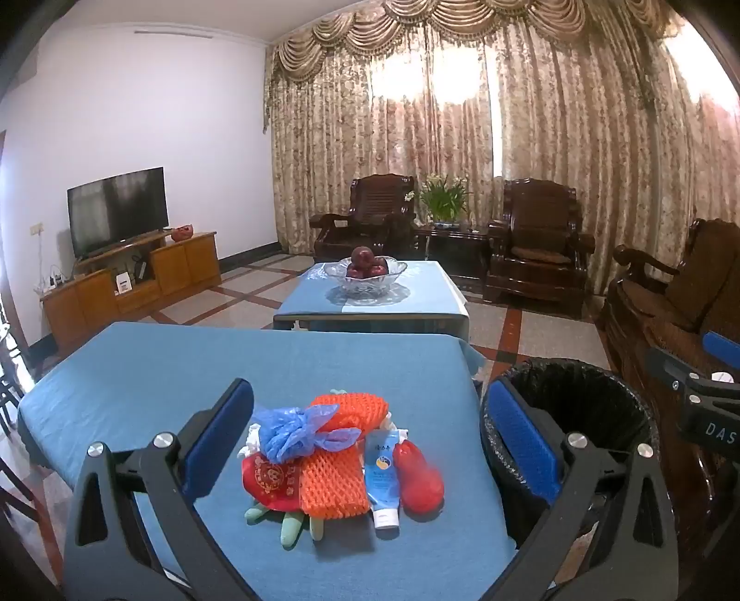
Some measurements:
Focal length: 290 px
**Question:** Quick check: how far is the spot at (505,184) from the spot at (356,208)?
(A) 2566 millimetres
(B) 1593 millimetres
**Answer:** (B) 1593 millimetres

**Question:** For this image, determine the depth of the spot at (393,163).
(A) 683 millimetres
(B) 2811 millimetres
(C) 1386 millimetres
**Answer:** (B) 2811 millimetres

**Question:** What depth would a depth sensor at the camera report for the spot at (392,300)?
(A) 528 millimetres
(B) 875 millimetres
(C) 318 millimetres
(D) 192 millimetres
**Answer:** (B) 875 millimetres

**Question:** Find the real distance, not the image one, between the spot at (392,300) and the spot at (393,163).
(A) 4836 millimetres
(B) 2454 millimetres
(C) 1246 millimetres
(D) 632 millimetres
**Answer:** (B) 2454 millimetres

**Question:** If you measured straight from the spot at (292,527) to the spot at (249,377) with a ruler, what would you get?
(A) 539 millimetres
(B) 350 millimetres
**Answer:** (B) 350 millimetres

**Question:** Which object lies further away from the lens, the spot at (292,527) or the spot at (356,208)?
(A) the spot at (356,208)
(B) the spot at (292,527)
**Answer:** (A) the spot at (356,208)

